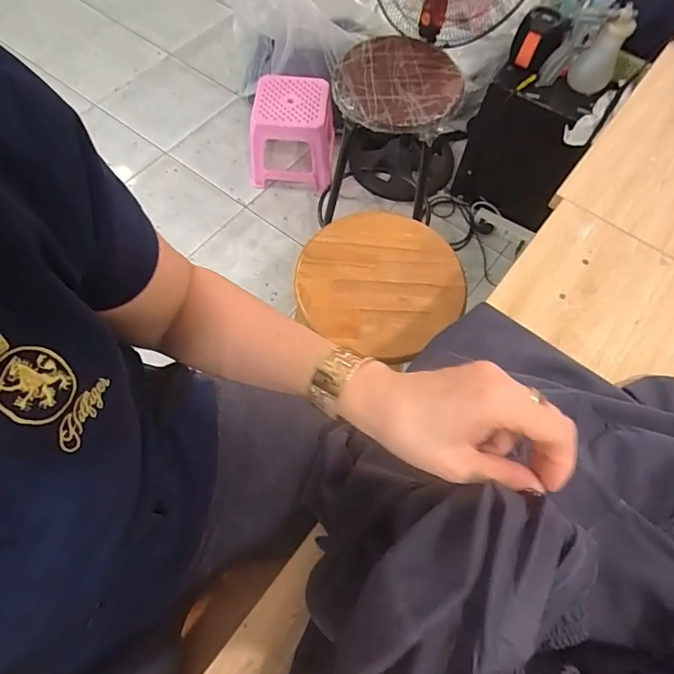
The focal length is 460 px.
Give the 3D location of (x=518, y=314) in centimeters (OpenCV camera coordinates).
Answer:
(22.0, -2.7, 56.0)

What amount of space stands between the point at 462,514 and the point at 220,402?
301mm

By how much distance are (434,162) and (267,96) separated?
0.641 metres

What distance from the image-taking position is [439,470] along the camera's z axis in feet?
0.923

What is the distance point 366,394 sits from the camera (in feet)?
0.971

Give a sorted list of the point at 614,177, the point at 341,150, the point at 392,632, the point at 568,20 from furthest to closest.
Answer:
the point at 341,150
the point at 568,20
the point at 614,177
the point at 392,632

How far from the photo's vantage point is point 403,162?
1.595 metres

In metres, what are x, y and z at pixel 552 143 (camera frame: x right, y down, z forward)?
(0.595, -0.534, 1.275)

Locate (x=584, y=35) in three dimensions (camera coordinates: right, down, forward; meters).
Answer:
(0.593, -0.721, 1.106)

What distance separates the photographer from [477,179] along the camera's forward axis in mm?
1523

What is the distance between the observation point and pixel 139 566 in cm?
35.5

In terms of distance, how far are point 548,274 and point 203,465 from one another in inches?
18.39

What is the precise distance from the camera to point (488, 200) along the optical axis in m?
1.545

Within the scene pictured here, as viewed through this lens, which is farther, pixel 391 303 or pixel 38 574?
pixel 391 303

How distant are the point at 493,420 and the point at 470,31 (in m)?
1.578

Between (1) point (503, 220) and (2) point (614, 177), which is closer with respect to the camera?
(2) point (614, 177)

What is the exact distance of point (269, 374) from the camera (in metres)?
0.335

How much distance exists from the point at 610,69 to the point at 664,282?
35.65 inches

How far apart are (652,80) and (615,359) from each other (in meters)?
0.501

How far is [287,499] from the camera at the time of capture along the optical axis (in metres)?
0.457

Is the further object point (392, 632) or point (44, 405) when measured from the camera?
point (392, 632)

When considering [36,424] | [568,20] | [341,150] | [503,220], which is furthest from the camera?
[341,150]

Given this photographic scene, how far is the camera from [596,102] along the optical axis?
3.883 feet
